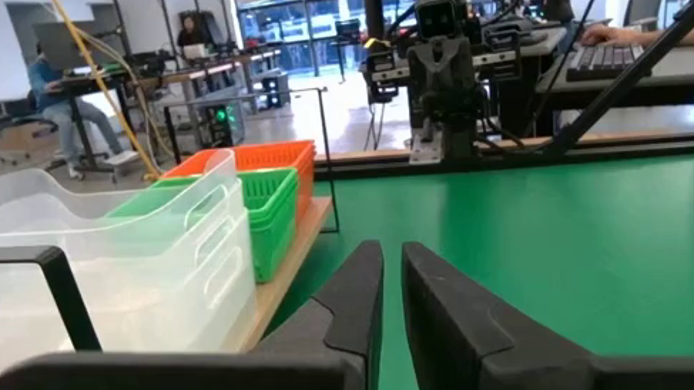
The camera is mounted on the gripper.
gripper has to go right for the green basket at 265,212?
No.
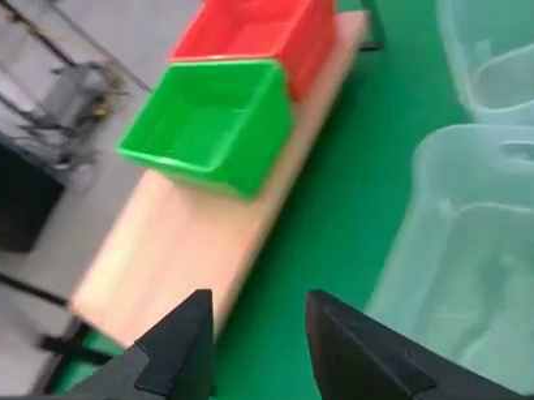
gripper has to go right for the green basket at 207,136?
No.
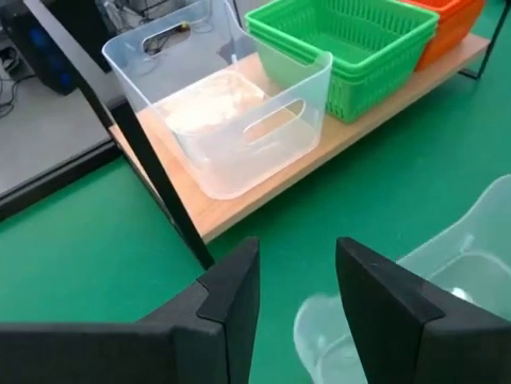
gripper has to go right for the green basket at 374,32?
Yes.
